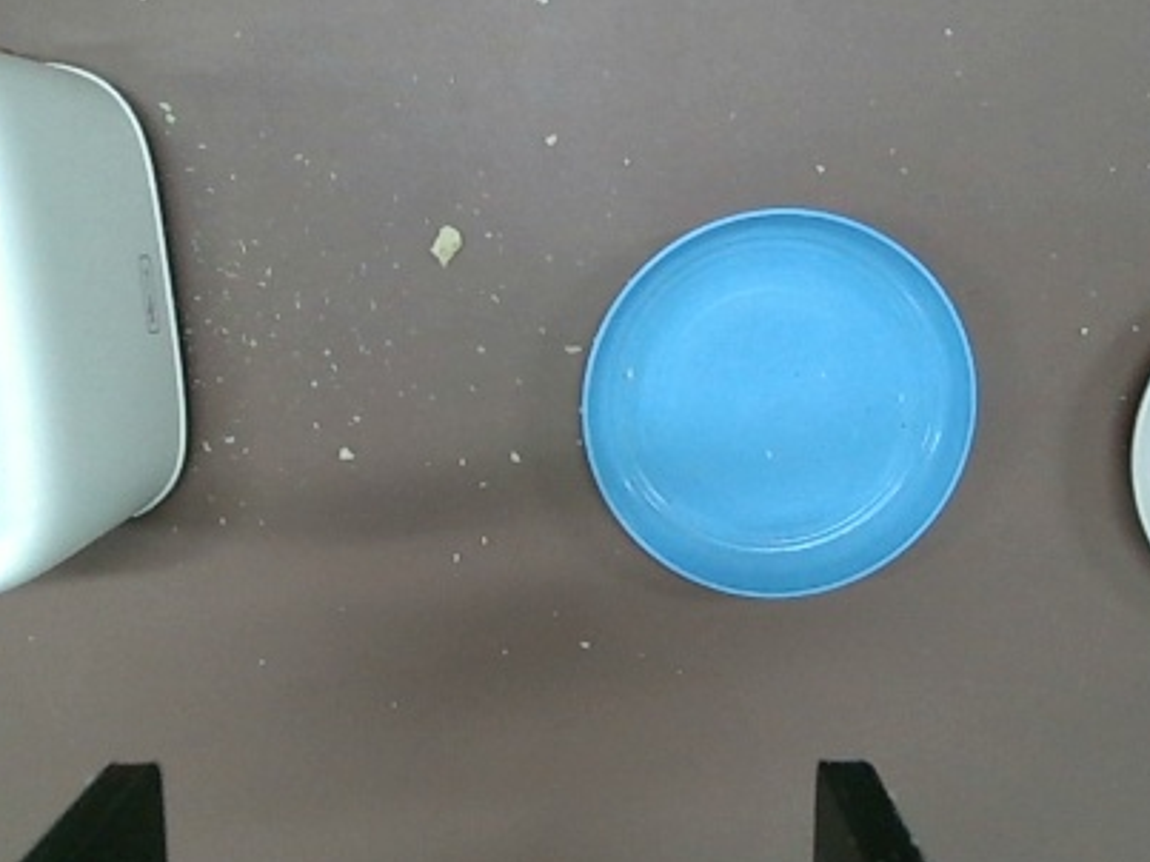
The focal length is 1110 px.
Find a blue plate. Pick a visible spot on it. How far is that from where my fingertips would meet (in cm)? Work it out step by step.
Where the fingertips would meet: pixel (493, 784), depth ≈ 16.4 cm
Blue plate: pixel (777, 412), depth ≈ 57.6 cm
Forward = object depth − fingertip depth = 57.6 − 16.4 = 41.2 cm
Right of the fingertips ≈ 12.2 cm
Down from the fingertips ≈ -3.8 cm
Total distance = √(forward² + right² + down²) = √(41.2² + 12.2² + (-3.8)²) = 43.1 cm
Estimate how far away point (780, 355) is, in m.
0.572
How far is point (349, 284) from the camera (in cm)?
57.2
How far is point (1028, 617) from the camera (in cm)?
59.8
